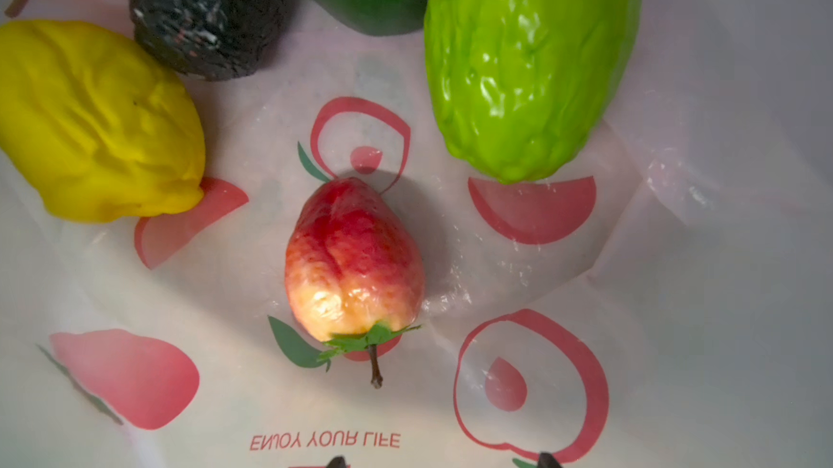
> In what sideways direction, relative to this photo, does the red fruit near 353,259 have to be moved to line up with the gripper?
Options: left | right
right
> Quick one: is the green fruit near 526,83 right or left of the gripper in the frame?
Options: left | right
right
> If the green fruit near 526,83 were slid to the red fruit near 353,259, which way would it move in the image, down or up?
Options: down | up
down
